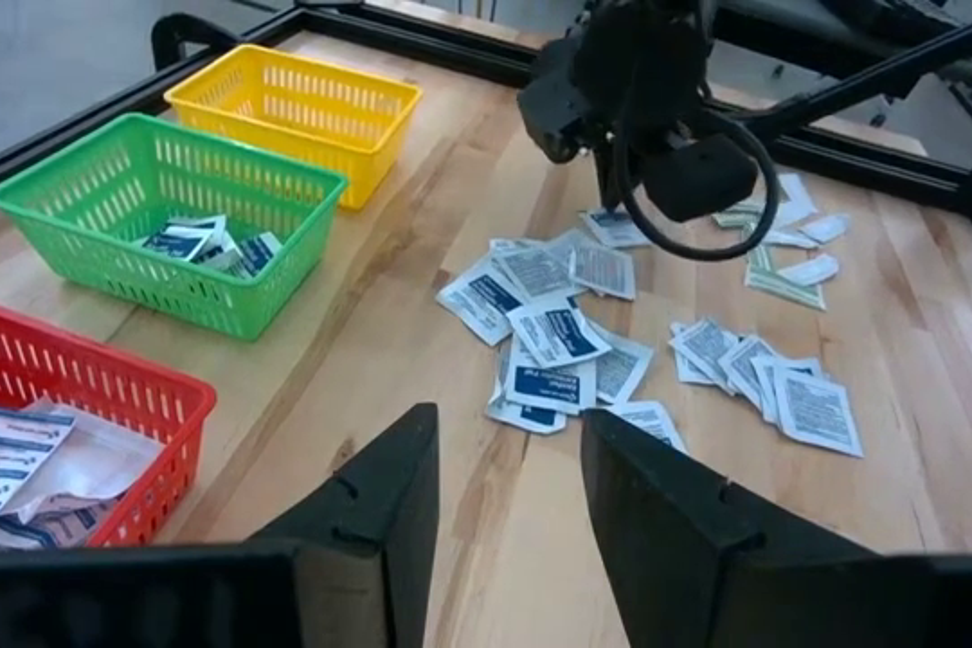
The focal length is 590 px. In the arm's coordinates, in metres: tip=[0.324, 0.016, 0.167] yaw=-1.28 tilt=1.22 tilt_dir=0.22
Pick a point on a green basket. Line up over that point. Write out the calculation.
Green basket: pixel (148, 171)
Going straight down, the gripper lands: below the picture
Gap right in the picture: about -0.199 m
Gap up in the picture: about 0.282 m
Picture right, in the arm's axes = (cos(yaw), sin(yaw)) = (cos(-1.28), sin(-1.28)) = (0.287, -0.958)
Picture up, in the arm's axes = (-sin(yaw), cos(yaw)) = (0.958, 0.287)
Move = gap right * picture right + gap up * picture up = -0.199 * (0.287, -0.958) + 0.282 * (0.958, 0.287) = (0.213, 0.272) m
Goal = tip + move = (0.324, 0.016) + (0.213, 0.272) = (0.537, 0.288) m
Distance to move = sqrt(0.213^2 + 0.272^2) = 0.345 m
Lined up before moving (within 0.02 m)? 0.345 >= 0.02, so no
